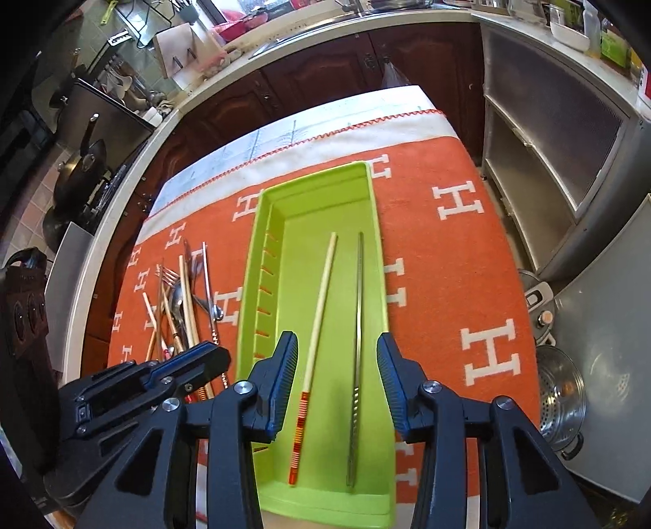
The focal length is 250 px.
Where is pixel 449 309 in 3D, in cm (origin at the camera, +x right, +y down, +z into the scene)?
(9.1, 2.5, 18.6)

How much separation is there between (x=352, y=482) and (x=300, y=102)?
3.219 feet

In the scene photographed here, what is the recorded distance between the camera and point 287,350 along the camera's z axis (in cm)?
9.8

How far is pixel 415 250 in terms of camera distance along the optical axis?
0.217 meters

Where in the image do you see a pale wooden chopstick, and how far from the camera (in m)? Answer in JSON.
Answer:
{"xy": [320, 305], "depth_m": 0.221}

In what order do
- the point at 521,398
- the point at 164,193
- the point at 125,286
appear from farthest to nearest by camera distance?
the point at 164,193, the point at 125,286, the point at 521,398

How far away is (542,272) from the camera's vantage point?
1.990ft

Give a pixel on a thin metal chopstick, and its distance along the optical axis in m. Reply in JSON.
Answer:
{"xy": [358, 325], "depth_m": 0.201}

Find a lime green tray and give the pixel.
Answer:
(376,500)

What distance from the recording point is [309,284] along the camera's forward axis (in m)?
0.238

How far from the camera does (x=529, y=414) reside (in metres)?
0.127

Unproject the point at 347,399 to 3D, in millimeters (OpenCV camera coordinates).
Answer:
(8, 97, 183)

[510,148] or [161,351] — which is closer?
[161,351]

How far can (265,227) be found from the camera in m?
0.245

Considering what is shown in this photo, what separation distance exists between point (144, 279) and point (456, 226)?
505 mm

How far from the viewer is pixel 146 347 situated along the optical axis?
0.973 ft

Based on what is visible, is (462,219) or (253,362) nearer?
(253,362)

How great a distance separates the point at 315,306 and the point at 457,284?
128 millimetres

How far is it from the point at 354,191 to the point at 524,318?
0.667ft

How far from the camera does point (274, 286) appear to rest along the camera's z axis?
23.9cm
